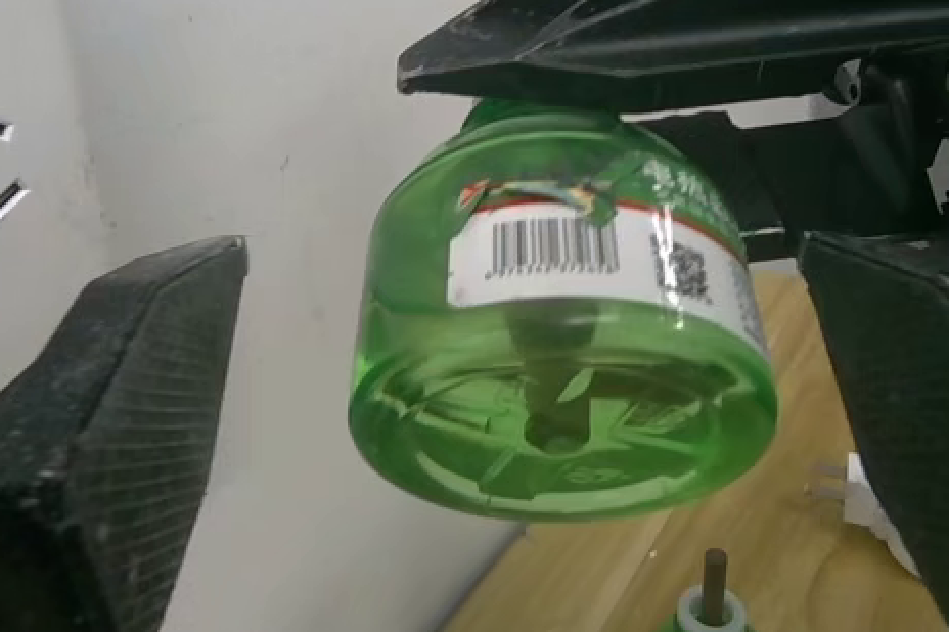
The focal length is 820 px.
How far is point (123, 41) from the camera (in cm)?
18.4
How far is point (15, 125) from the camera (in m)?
0.141
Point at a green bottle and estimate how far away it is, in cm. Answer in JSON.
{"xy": [563, 363], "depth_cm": 7.6}
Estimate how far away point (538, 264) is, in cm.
7.7
